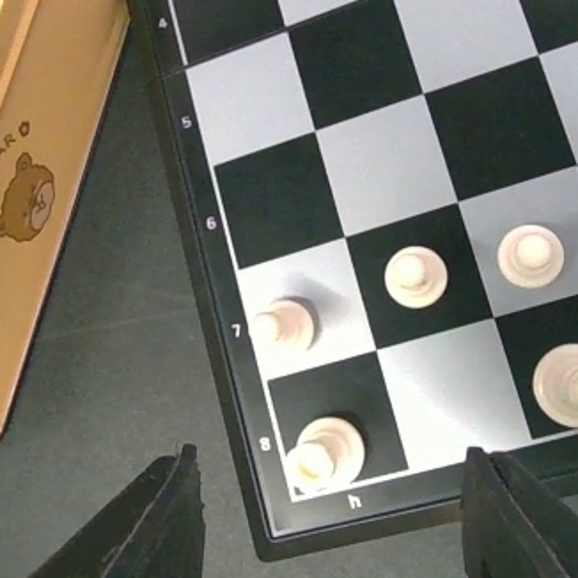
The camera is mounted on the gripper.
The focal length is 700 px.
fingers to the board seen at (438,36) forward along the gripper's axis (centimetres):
12.7
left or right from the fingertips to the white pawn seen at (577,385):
right
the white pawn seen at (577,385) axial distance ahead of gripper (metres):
0.061
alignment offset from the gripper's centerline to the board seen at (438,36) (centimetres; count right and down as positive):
(3.0, -4.1)
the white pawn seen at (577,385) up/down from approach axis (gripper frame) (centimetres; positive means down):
2.7
